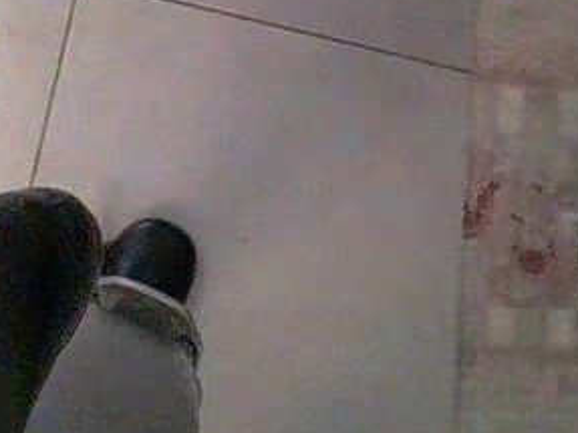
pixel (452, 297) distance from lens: 26.4 inches
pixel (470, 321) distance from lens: 26.5 inches
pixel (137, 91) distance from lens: 24.7 inches
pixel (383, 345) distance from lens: 26.3 inches
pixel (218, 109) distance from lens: 25.0 inches
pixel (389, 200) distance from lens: 25.9 inches
